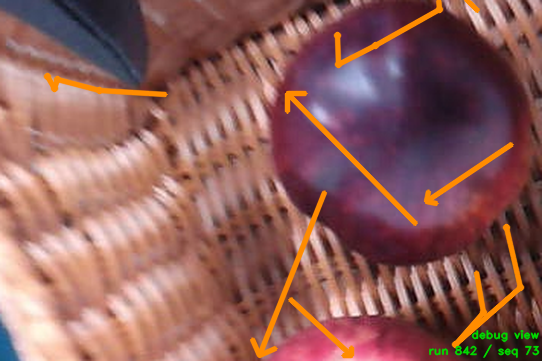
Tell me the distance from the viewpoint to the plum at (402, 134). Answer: 0.137 m.
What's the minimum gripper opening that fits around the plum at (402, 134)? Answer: 0.056 m.
